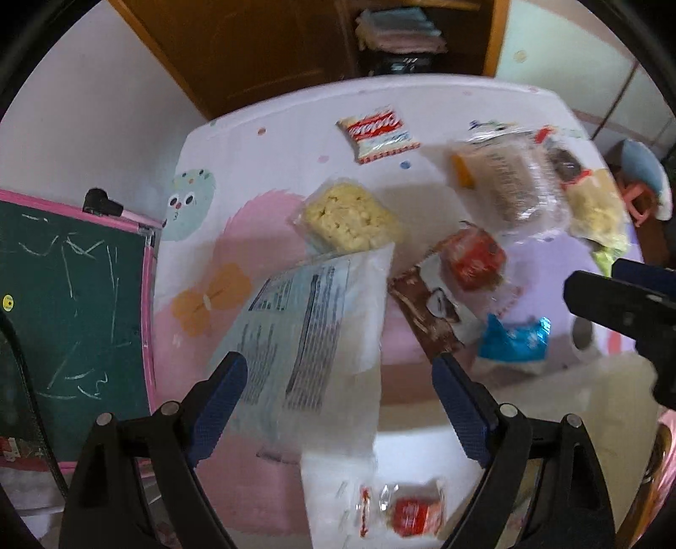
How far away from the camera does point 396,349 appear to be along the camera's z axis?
0.691 ft

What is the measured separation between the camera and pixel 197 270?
0.880 feet

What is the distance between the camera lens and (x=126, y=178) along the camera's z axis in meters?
0.663

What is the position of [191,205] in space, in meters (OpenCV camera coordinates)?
(-0.191, -0.107, 0.294)

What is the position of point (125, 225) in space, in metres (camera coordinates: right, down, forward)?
(-0.459, -0.133, 0.416)

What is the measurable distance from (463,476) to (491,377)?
0.098 metres

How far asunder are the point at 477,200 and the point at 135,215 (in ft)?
2.059

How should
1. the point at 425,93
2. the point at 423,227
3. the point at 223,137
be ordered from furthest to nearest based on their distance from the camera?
the point at 223,137
the point at 425,93
the point at 423,227

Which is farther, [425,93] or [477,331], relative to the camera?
[425,93]

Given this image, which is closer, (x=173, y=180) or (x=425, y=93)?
(x=425, y=93)

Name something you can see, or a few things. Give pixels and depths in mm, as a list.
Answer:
- desk [296, 106]: 299 mm

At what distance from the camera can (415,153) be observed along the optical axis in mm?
247

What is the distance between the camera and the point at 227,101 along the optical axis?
108.5cm

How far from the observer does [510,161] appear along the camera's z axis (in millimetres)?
168

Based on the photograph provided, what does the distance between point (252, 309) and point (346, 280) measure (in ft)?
0.236

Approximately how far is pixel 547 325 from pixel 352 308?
0.586 ft

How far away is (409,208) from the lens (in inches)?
9.26

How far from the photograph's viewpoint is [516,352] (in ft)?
0.547
